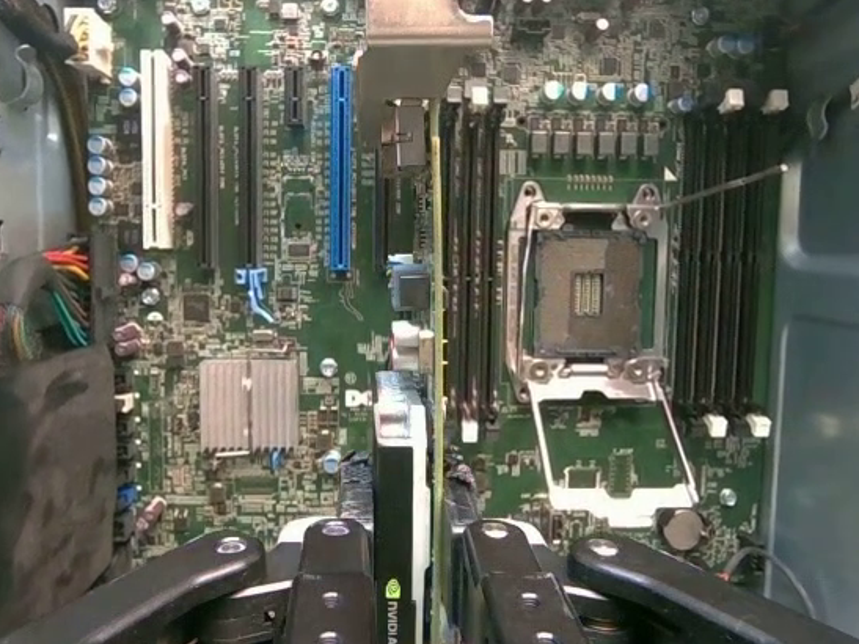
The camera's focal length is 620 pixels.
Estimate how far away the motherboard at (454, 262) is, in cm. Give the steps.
True span ~ 30.4 cm
Endpoints: (120, 278), (772, 248)
Span in pixels = sqrt((772 - 120)**2 + (278 - 248)**2) = 653 px
Distance from the camera = focal length * true span / span in pixels = 620 * 30.4 / 653 = 28.9 cm
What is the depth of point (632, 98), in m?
0.282
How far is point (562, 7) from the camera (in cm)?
28.0
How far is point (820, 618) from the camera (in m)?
0.264
